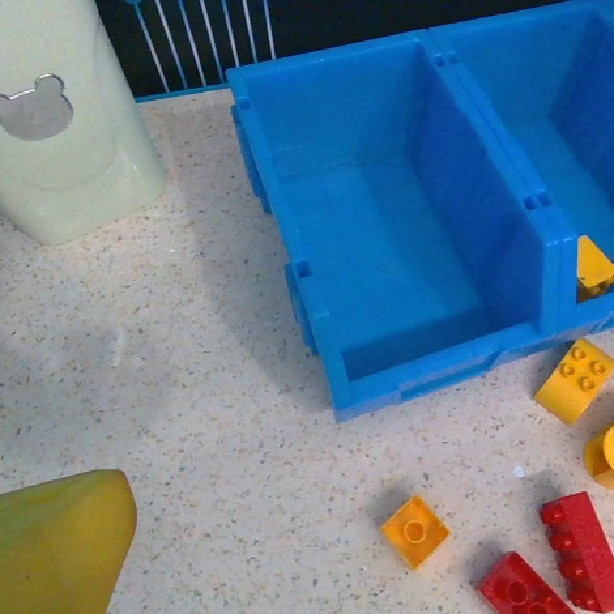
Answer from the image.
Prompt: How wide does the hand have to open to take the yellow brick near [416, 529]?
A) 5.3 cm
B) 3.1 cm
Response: B) 3.1 cm

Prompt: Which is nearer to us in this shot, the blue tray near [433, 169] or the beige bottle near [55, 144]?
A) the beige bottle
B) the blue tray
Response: A) the beige bottle

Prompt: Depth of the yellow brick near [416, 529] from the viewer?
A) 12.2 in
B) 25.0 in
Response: A) 12.2 in

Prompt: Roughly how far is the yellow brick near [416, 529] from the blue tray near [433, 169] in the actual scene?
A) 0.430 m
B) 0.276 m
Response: B) 0.276 m

